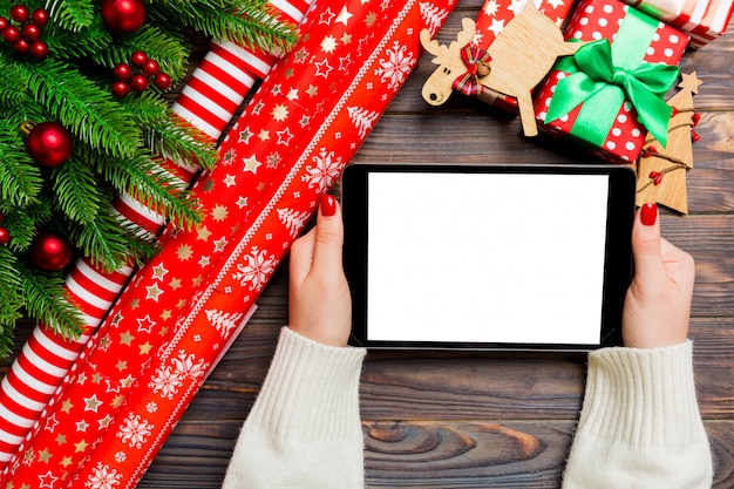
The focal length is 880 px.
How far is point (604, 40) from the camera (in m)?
0.587
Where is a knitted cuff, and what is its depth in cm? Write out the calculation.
Location: (643, 396)
Edge pixels: (586, 391), (697, 403)
Apparent size = sqrt((697 - 586)^2 + (403 - 391)^2) = 112 px
True size: about 7.8 cm
Distance = focal length * true size / apparent size = 880 * 7.8 / 112 = 61.3 cm
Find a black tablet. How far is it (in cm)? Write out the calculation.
Location: (487, 256)
Edge pixels: (346, 256), (630, 256)
Apparent size = 630 - 346 = 284 px
True size: about 19.8 cm
Distance = focal length * true size / apparent size = 880 * 19.8 / 284 = 61.4 cm
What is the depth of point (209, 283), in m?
0.600
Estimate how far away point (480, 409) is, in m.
0.653
